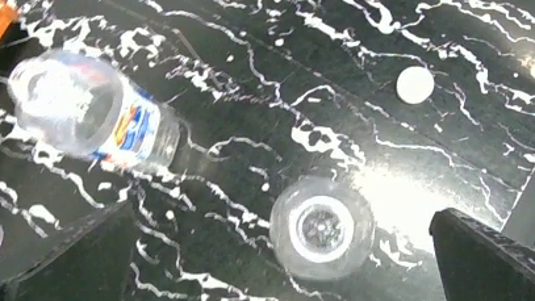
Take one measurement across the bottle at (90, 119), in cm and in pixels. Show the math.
Actual size: about 6.3 cm
Edge pixels: (78, 157), (109, 65)
Size in the image = sqrt((109 - 78)^2 + (157 - 65)^2) = 97 px
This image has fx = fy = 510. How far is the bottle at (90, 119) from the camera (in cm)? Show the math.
Depth = focal length * actual size / size in the image = 510 * 6.3 / 97 = 33.1 cm
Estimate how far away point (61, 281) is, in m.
0.103
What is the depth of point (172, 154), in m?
0.462
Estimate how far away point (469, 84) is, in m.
0.466
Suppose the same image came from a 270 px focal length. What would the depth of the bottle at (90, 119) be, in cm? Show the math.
Depth = focal length * actual size / size in the image = 270 * 6.3 / 97 = 17.5 cm
